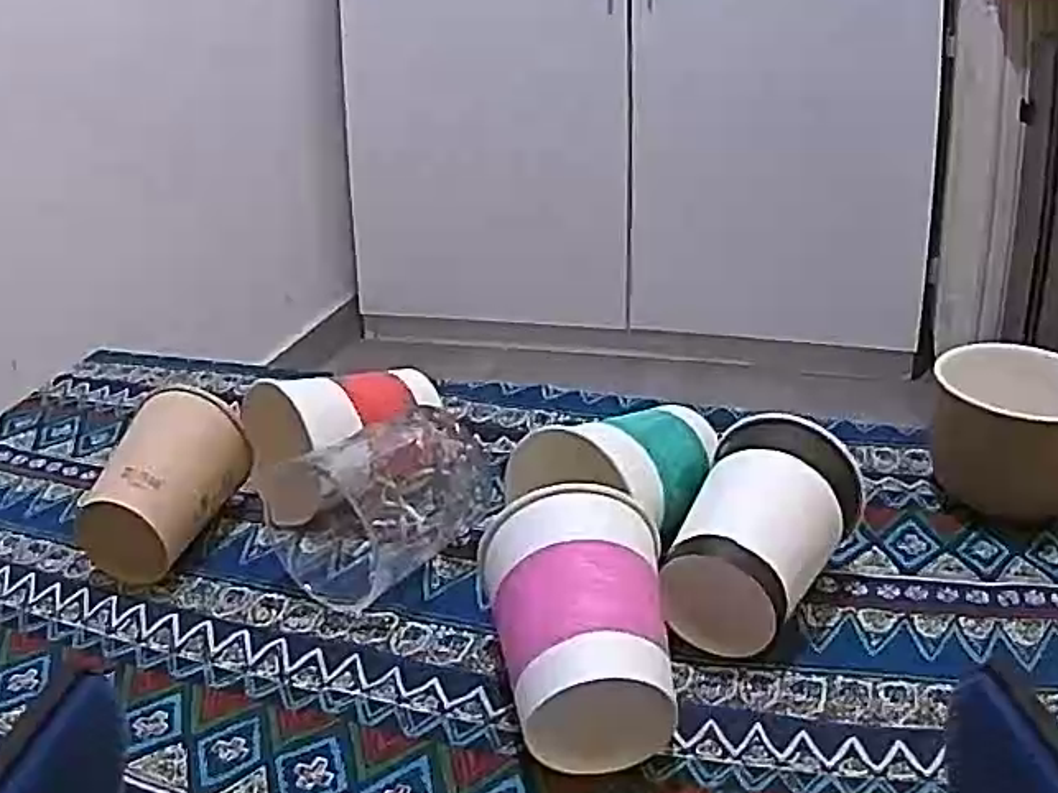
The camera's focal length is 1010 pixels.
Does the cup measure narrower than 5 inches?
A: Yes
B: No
A: Yes
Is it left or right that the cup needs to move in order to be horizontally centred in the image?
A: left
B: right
A: left
